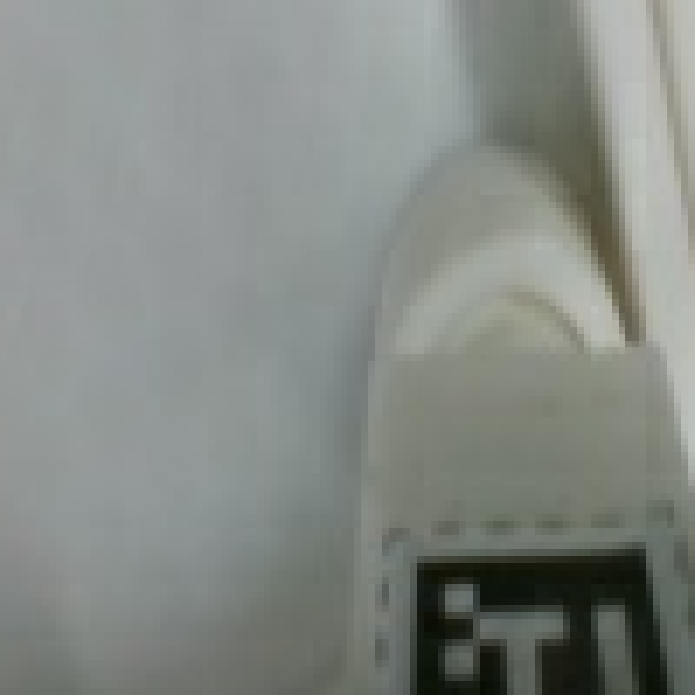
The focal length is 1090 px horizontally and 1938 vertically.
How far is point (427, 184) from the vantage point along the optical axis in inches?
6.05

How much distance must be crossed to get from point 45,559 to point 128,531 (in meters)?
0.01

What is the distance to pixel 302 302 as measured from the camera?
0.520 ft

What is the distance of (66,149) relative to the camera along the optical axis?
0.16 metres

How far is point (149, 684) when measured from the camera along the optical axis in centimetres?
17.1

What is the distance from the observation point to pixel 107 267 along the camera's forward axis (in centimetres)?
15.9

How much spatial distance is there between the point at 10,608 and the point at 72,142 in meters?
0.04

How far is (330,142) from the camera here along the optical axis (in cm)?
15.4

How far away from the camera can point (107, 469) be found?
0.540ft

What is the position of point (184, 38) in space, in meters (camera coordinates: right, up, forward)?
(-0.022, 0.023, 0.153)

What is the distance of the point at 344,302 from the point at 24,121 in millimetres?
45

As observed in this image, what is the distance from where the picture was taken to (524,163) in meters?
0.15

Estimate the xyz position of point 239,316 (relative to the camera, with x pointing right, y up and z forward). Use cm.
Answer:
(-1.5, 0.2, 15.9)

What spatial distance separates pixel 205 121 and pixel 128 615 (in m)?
0.04

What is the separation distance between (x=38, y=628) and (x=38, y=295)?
2.9cm

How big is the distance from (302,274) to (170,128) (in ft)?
0.07

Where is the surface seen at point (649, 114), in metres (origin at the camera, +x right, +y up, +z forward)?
(0.035, 0.015, 0.124)

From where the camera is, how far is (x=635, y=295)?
132 millimetres
